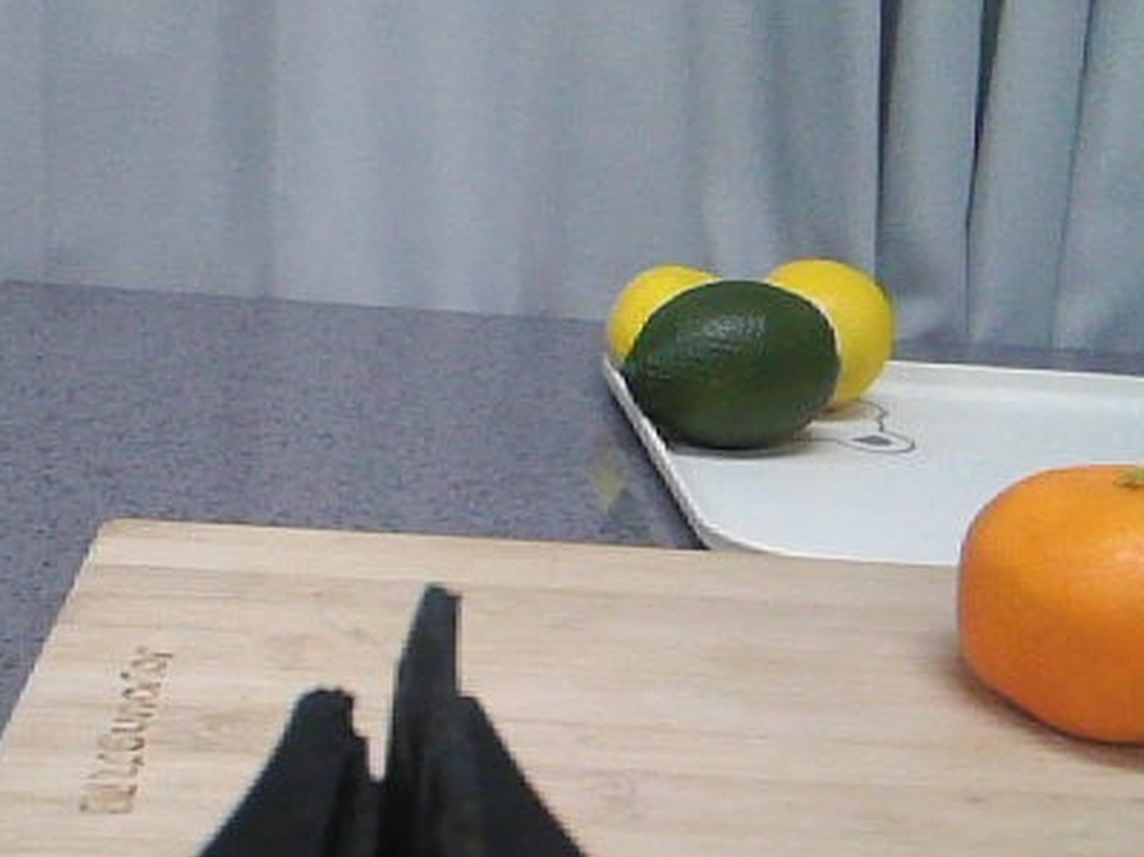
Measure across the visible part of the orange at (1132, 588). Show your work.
Real size: about 6.6 cm
Edges: (1132, 465), (1132, 743)
Size in pixels = 743 - 465 = 278 px
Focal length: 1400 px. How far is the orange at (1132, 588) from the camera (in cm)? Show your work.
Distance from the camera = focal length * real size / size in pixels = 1400 * 6.6 / 278 = 33.2 cm
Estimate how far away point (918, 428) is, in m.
0.62
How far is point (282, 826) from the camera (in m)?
0.10
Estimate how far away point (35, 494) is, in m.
0.47
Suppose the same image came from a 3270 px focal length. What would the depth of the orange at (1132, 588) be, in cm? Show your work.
Distance from the camera = focal length * real size / size in pixels = 3270 * 6.6 / 278 = 77.6 cm
